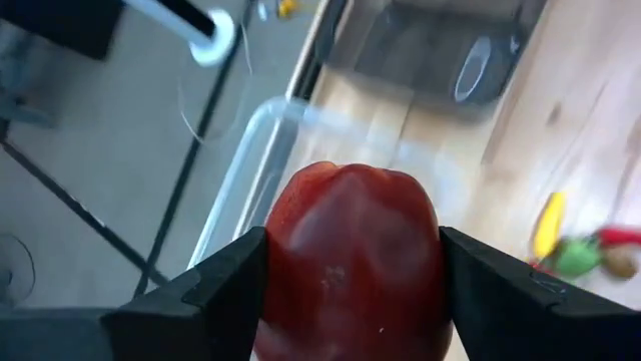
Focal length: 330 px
**The point at (67,246) or the red apple at (350,263), which one's closer?
A. the point at (67,246) B. the red apple at (350,263)**
B

**From the camera's viewpoint, is the point at (24,140) closer in than the point at (204,277)?
A. No B. Yes**
A

**I need to know which of the point at (366,17) and the point at (253,59) is farther from the camera.
A. the point at (253,59) B. the point at (366,17)**
A

**Tell me how far into the scene the point at (600,142) sits, measured from the camera.
A. 54.2 cm B. 30.0 cm C. 97.8 cm**
B

**What distance is the point at (313,80) from the camera at?
A. 23.7 cm B. 43.7 cm**
B

